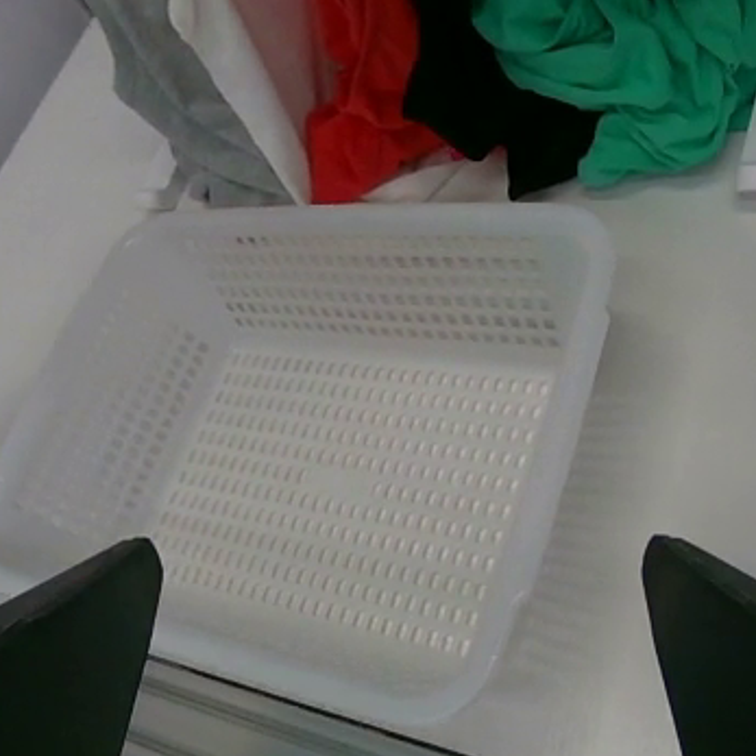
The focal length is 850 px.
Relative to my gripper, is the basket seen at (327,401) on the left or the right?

Left.

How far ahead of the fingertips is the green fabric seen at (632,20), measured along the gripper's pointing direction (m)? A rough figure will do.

0.41 m.

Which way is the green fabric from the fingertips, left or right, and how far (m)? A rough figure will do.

Right by 0.13 m.

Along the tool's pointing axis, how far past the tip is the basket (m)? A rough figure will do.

0.31 m.

